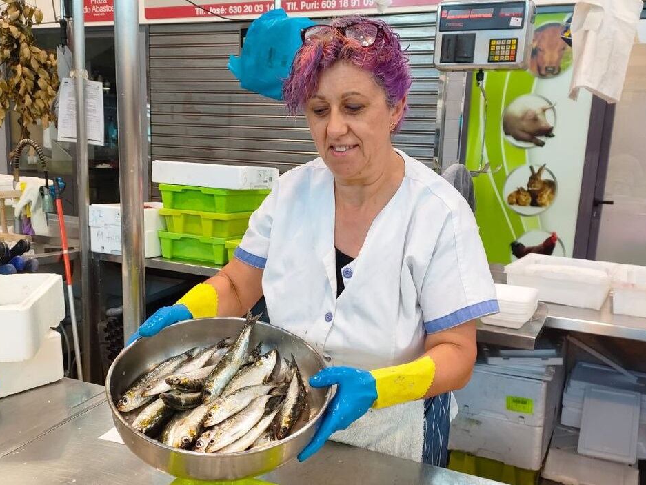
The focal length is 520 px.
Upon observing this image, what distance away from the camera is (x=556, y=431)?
9.45ft

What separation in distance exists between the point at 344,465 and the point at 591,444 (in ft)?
6.23

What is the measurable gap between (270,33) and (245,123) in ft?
9.29

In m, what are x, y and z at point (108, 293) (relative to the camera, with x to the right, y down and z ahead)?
(-1.36, 0.32, 3.30)

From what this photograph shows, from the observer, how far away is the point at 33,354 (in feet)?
4.91

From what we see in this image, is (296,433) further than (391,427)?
No

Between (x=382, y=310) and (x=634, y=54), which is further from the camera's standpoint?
(x=634, y=54)

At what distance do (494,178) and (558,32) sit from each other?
1.18 metres

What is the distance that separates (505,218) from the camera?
4373 millimetres

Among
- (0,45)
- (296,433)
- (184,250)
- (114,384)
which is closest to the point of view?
(296,433)

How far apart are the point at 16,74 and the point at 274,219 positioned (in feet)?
6.38

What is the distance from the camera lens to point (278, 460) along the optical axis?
3.06 ft

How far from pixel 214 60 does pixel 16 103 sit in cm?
253

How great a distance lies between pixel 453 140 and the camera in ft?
14.1

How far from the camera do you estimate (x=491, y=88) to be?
4.29 meters

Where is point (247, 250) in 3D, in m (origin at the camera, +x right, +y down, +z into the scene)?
(-0.24, 0.03, 1.68)

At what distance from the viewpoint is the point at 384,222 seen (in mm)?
1453

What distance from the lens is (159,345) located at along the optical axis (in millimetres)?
1315

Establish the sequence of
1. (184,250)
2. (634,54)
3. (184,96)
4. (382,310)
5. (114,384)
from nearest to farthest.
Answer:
1. (114,384)
2. (382,310)
3. (184,250)
4. (634,54)
5. (184,96)

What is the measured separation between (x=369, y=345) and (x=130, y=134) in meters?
1.02

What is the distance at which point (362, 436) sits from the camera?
147 cm

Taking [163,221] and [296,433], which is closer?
[296,433]

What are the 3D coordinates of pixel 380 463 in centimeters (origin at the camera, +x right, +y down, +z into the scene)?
(14, 55, 130)
